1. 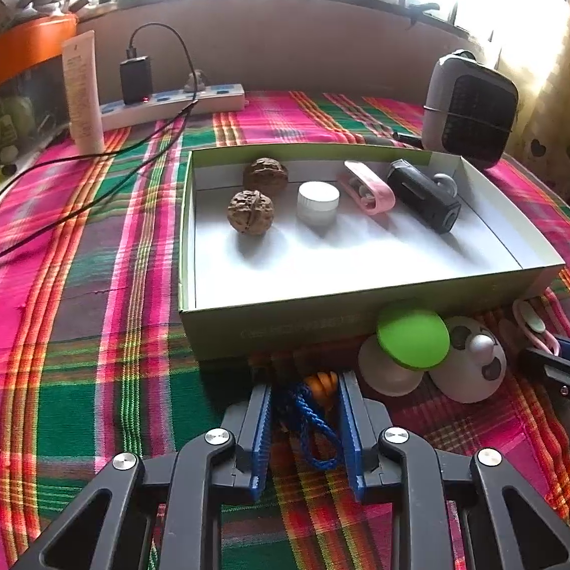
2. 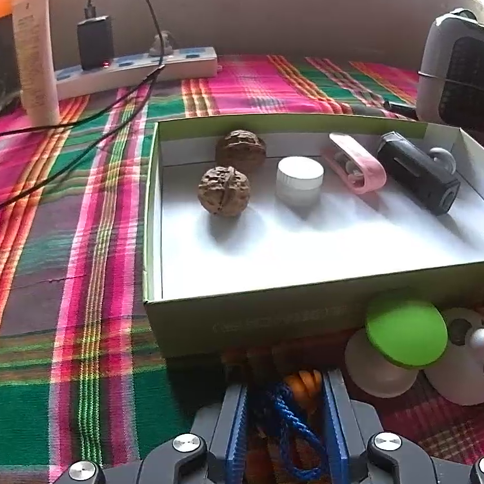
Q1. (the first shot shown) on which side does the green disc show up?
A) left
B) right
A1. B

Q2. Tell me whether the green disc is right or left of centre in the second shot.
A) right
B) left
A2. A

